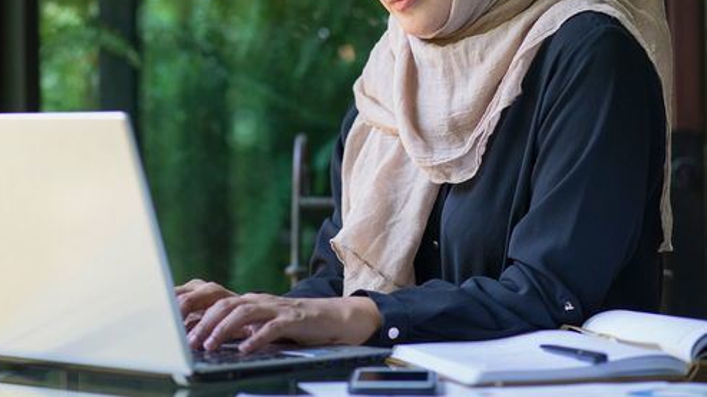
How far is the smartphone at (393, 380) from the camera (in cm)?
185.1
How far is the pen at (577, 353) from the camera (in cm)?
191.6
